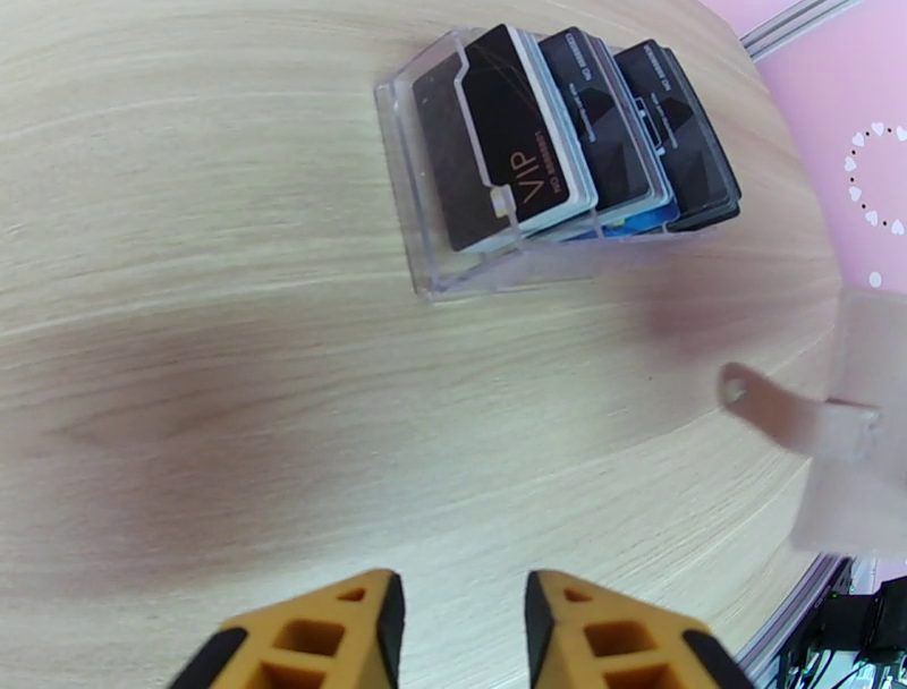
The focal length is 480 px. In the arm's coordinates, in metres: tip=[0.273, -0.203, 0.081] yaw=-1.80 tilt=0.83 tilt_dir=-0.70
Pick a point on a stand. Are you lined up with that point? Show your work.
Stand: at (455, 272)
Where the gripper would land if lowered vertically: (364, 538)
Error right in the picture ≈ 0.031 m
Error up in the picture ≈ 0.100 m
Picture right, in the arm's axes = (cos(yaw), sin(yaw)) = (cos(-1.80), sin(-1.80)) = (-0.227, -0.974)
Picture up, in the arm's axes = (-sin(yaw), cos(yaw)) = (0.974, -0.227)
Move = error right × picture right + error up × picture up = 0.031 × (-0.227, -0.974) + 0.100 × (0.974, -0.227) = (0.090, -0.053) m
Target = tip + move = (0.273, -0.203) + (0.090, -0.053) = (0.363, -0.256) m
Length of the move = √(0.090² + (-0.053)²) = 0.104 m
Lined up (within 0.02 m)? 0.104 ≥ 0.02, so no
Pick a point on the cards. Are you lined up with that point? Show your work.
Cards: at (533, 158)
Where the gripper would land if lowered vertically: (364, 538)
Error right in the picture ≈ 0.038 m
Error up in the picture ≈ 0.128 m
Picture right, in the arm's axes = (cos(yaw), sin(yaw)) = (cos(-1.80), sin(-1.80)) = (-0.227, -0.974)
Picture up, in the arm's axes = (-sin(yaw), cos(yaw)) = (0.974, -0.227)
Move = error right × picture right + error up × picture up = 0.038 × (-0.227, -0.974) + 0.128 × (0.974, -0.227) = (0.116, -0.066) m
Target = tip + move = (0.273, -0.203) + (0.116, -0.066) = (0.389, -0.269) m
Length of the move = √(0.116² + (-0.066)²) = 0.133 m
Lined up (within 0.02 m)? 0.133 ≥ 0.02, so no
